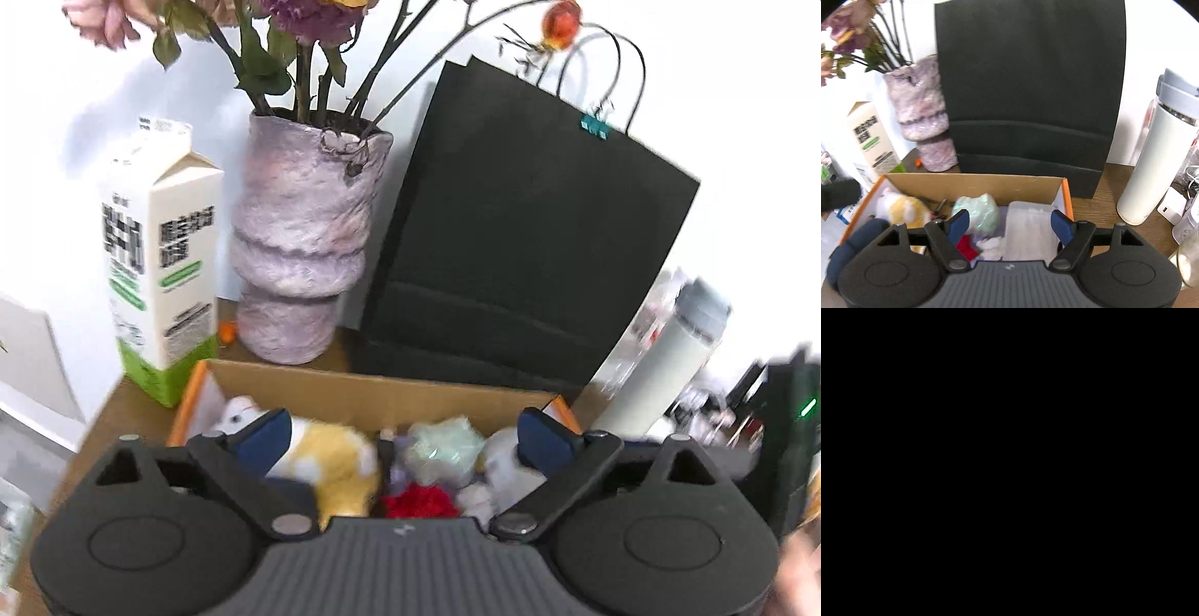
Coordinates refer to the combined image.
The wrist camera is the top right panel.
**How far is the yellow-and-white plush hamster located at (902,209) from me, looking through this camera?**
about 19.8 cm

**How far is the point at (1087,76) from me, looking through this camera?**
about 17.2 cm

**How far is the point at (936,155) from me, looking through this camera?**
about 34.8 cm

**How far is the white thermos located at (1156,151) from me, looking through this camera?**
about 16.1 cm

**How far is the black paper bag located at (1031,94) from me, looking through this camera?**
about 21.5 cm

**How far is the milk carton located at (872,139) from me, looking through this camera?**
about 26.2 cm

